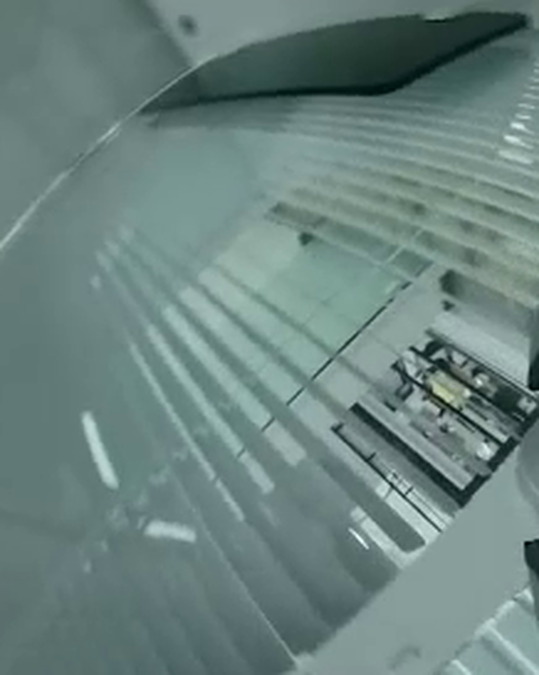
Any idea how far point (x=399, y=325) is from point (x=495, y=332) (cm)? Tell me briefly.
Around 5.1 centimeters, point to point.
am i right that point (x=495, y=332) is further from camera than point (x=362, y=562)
Yes.
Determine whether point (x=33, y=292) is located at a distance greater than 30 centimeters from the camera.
Yes.
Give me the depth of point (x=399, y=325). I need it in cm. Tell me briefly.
19.5 centimeters, roughly.
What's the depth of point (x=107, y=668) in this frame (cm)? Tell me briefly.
It's roughly 16.8 centimeters from the lens.
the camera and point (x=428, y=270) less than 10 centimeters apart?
No.
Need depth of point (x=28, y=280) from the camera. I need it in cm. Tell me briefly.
The camera is 69.7 centimeters from point (x=28, y=280).
